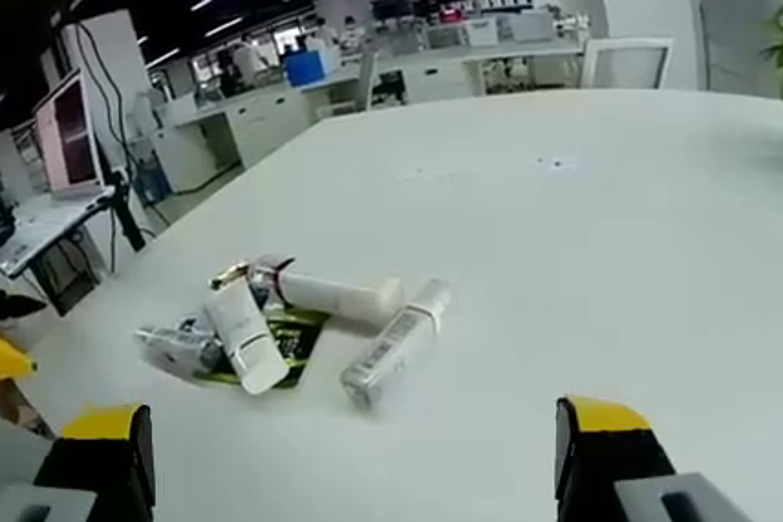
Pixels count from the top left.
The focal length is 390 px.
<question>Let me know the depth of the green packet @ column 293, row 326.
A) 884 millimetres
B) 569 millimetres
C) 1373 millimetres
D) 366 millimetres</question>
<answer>D</answer>
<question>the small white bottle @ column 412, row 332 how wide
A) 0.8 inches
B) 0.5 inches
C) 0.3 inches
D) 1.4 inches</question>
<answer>D</answer>
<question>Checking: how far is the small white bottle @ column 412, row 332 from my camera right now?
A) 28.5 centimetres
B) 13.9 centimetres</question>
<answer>A</answer>
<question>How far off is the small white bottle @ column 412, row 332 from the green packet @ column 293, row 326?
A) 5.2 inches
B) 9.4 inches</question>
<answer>A</answer>
